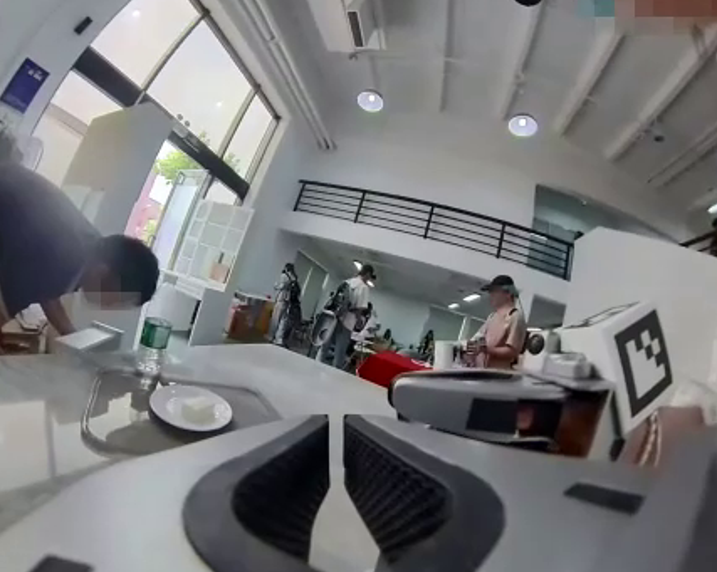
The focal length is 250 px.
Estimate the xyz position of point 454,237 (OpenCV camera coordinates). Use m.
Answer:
(1.889, -0.954, 4.828)

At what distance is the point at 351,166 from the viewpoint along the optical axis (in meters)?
5.377

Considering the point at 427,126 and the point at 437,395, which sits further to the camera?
the point at 427,126

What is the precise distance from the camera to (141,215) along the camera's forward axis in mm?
2876

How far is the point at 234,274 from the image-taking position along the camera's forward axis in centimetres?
295.3

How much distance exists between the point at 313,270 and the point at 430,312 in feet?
12.378

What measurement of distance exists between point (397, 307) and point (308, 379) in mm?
7103

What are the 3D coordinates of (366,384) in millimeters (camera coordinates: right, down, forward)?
(39, 416, 1022)

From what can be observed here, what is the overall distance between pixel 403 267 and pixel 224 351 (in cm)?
474.6

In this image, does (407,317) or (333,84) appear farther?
(407,317)

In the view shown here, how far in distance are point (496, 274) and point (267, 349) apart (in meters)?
4.459

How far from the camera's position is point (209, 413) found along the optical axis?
404 millimetres

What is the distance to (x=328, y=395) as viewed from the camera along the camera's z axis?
2.483ft

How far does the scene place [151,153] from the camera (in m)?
1.268

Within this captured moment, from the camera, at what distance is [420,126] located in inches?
205.84

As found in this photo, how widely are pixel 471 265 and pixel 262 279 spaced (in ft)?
13.338

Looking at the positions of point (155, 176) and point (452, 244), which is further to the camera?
point (452, 244)

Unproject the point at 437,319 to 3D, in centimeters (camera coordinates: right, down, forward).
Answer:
(242.7, 102.6, 762.6)

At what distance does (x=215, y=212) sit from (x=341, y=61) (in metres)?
4.125

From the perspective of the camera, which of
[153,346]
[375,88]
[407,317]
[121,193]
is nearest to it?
[153,346]

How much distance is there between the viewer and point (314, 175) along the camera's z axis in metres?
5.478

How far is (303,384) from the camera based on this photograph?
775 mm

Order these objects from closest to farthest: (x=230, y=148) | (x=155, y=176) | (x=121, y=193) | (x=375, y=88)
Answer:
(x=121, y=193) < (x=155, y=176) < (x=230, y=148) < (x=375, y=88)
